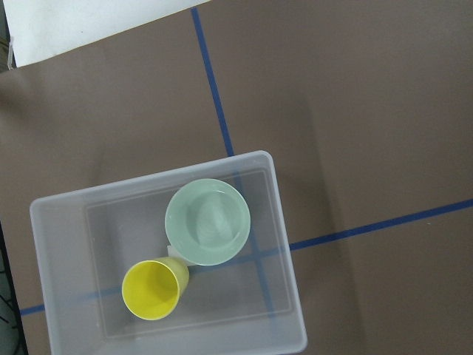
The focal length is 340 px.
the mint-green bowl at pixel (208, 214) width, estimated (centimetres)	12
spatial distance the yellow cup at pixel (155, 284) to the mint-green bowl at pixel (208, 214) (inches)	5
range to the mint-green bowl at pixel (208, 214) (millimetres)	515
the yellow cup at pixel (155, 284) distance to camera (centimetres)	51
